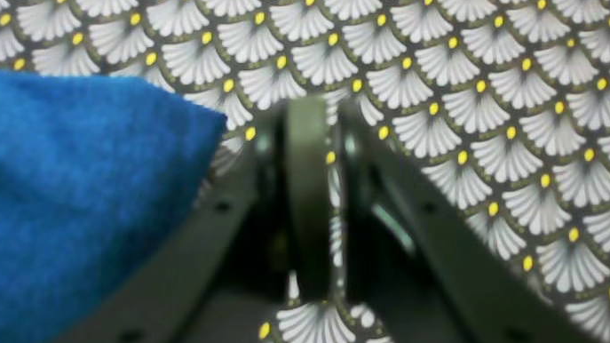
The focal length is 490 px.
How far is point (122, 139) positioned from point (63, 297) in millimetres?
62

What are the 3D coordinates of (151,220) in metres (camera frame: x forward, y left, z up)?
(0.191, 0.059, -0.019)

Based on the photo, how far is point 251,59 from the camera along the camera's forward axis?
23.5 cm

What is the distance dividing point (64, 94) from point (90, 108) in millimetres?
14

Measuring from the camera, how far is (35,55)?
0.236m

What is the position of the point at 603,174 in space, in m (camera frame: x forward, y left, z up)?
(0.216, -0.137, -0.001)

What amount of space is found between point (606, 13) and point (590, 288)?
5.67 inches

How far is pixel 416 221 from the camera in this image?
3.07 inches

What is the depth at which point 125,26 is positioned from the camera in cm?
24.0

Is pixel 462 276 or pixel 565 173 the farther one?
pixel 565 173

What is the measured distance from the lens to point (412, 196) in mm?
84

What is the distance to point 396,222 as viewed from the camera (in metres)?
0.081

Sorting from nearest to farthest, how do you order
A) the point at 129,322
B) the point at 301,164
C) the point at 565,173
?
the point at 129,322, the point at 301,164, the point at 565,173

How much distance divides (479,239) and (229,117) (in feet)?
0.549

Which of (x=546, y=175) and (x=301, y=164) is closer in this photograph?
(x=301, y=164)

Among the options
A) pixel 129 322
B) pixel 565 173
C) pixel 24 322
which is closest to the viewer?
pixel 129 322

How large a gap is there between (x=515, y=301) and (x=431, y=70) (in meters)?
0.188

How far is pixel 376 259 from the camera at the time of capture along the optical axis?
0.294ft

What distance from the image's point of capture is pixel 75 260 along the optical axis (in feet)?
0.608

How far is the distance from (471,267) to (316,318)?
139 mm

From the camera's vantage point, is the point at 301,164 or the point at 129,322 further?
the point at 301,164

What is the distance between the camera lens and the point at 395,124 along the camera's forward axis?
0.739ft

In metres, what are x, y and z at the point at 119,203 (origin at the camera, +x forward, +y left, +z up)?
(0.188, 0.070, -0.012)
